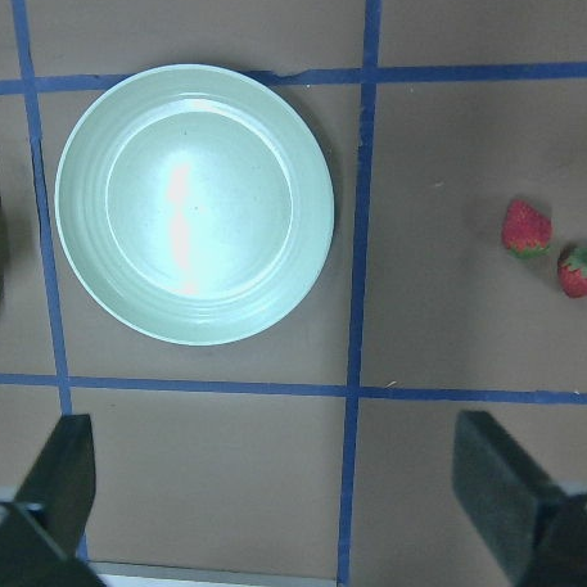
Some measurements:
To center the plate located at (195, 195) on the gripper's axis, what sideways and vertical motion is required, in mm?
In the gripper's frame, pointing the fingers straight at the plate located at (195, 195) calls for a shift of 43 mm to the left and 39 mm up.

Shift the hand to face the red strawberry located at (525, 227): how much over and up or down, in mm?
Adjust 178 mm to the right and 21 mm up.

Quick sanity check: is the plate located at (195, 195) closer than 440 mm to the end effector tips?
yep

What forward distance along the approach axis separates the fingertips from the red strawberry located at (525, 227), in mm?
250 mm or so.

